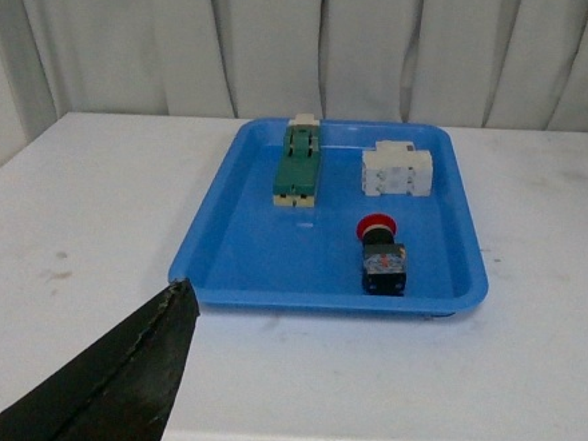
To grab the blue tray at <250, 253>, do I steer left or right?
left

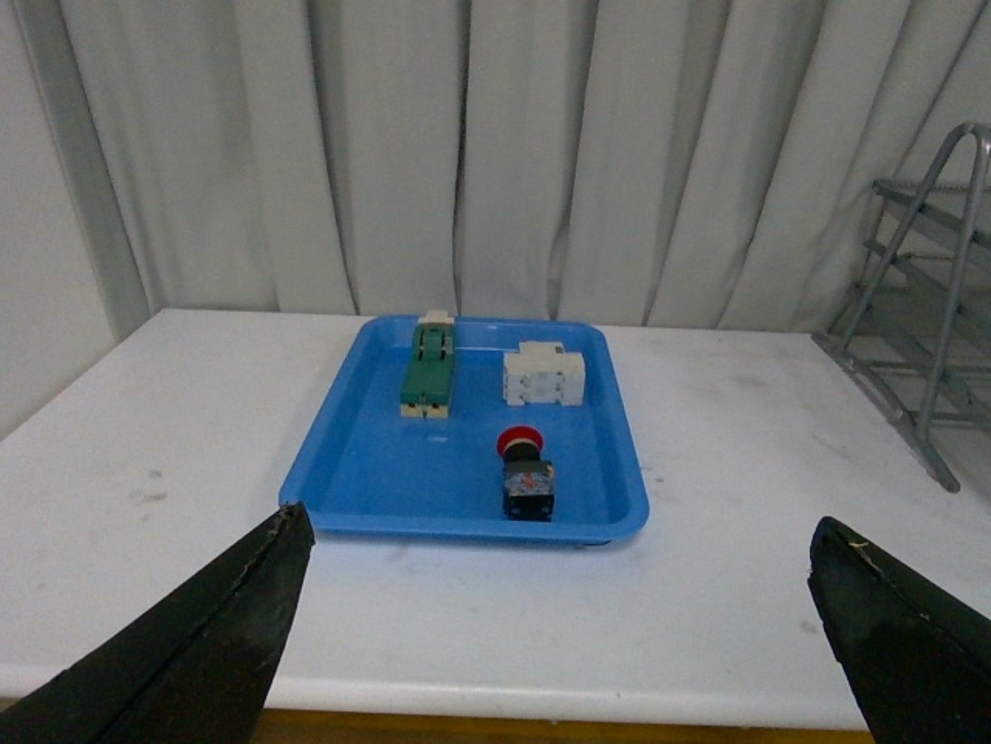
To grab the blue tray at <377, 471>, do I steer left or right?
left

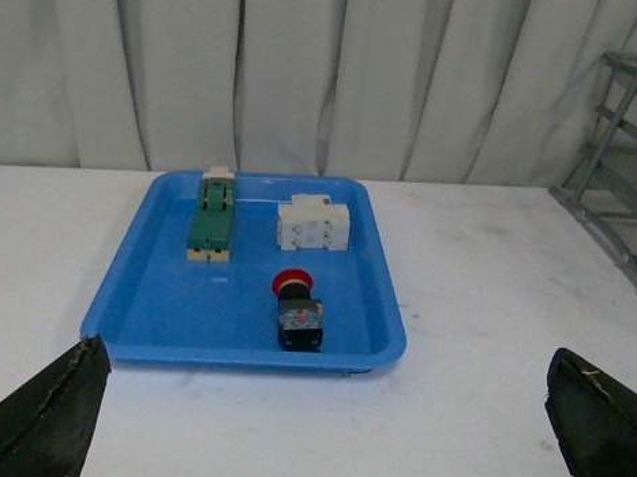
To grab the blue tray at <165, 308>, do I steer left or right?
left

